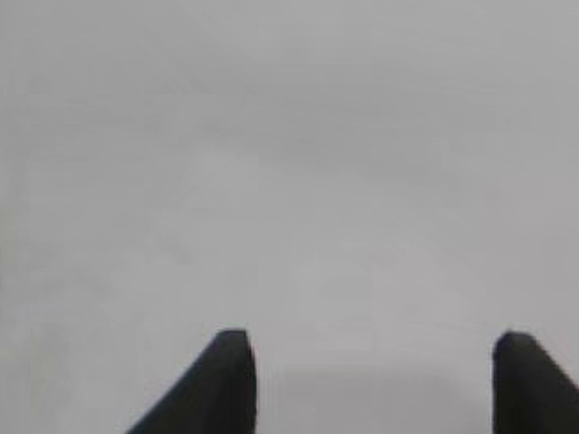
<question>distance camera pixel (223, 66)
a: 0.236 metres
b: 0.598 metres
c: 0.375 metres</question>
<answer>c</answer>
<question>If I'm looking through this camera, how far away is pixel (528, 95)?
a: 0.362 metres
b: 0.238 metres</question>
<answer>a</answer>
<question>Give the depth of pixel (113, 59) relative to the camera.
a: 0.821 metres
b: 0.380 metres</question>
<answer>b</answer>
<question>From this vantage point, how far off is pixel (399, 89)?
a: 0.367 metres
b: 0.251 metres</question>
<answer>a</answer>
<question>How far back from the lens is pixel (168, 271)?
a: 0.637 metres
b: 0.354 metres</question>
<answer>b</answer>
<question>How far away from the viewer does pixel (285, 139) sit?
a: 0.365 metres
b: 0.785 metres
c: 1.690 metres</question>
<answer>a</answer>
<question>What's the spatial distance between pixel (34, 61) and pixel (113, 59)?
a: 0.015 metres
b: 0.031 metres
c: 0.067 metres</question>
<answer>b</answer>
